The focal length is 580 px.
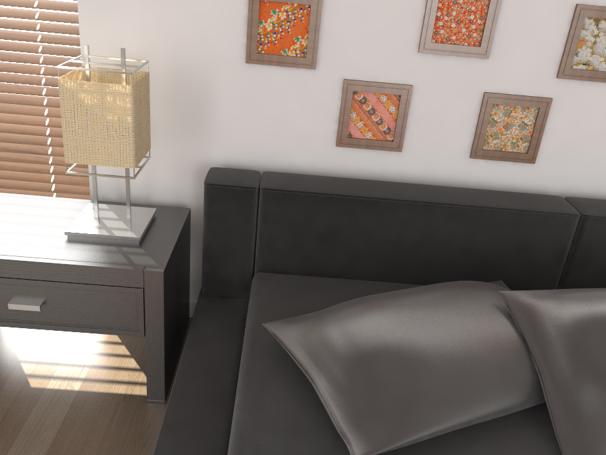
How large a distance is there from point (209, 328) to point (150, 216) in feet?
1.19

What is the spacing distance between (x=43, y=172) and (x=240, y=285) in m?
0.89

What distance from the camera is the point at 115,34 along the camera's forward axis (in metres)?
1.61

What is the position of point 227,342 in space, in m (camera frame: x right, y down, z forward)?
(-0.21, 0.31, 1.58)

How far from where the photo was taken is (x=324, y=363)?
123 cm

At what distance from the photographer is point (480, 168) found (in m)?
1.79

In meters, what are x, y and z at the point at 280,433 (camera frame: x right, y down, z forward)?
(-0.04, 0.40, 1.14)

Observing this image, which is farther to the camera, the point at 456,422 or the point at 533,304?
the point at 533,304

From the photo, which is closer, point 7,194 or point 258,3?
point 258,3

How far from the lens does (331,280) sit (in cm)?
169

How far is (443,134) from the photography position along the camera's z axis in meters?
1.74

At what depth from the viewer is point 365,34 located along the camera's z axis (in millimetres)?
1620

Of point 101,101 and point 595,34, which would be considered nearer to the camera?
point 101,101

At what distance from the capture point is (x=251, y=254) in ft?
5.59

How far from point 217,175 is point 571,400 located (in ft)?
3.43

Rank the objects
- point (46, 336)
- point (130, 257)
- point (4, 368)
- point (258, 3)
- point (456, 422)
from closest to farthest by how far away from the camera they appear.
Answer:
point (456, 422) → point (130, 257) → point (258, 3) → point (4, 368) → point (46, 336)

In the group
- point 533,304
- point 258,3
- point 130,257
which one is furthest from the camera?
point 258,3

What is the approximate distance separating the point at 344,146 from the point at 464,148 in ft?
1.20

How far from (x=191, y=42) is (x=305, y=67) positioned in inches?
12.9

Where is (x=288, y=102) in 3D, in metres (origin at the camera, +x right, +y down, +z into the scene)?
(-0.04, -0.37, 1.70)

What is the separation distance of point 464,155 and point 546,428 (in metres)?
0.85

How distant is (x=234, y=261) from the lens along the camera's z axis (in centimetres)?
171

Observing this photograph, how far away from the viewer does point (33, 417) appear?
1.52 meters
